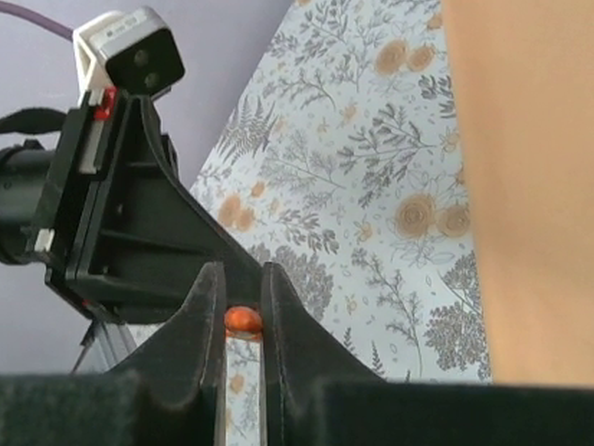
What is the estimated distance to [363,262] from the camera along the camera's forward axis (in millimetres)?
506

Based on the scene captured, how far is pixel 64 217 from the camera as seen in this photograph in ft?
0.75

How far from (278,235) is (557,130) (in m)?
0.29

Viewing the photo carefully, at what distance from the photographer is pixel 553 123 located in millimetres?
416

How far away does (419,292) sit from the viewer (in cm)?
45.3

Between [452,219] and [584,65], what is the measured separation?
0.470 feet

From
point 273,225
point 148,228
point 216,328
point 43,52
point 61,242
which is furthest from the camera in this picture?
point 43,52

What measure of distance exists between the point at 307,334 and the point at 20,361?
86.6 centimetres

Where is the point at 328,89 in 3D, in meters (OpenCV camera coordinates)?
(0.034, -0.148, 0.630)

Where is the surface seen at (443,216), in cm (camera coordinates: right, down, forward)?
(11.6, -0.5, 45.9)

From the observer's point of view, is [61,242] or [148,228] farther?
[148,228]

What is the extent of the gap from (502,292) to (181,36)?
0.54 metres

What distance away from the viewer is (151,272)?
238 millimetres

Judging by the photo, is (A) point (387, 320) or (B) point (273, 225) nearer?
(A) point (387, 320)

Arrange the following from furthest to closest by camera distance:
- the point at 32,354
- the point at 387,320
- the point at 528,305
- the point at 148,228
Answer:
1. the point at 32,354
2. the point at 387,320
3. the point at 528,305
4. the point at 148,228

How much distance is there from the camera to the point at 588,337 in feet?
1.16

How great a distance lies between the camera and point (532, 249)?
397mm

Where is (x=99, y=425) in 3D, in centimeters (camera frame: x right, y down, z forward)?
(-1.1, 1.2, 3.2)

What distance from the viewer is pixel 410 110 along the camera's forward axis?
52.6cm

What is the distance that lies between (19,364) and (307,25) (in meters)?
0.65

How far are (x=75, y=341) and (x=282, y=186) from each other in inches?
18.15

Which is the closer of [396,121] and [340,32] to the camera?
[396,121]

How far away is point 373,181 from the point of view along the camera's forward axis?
53.0 centimetres
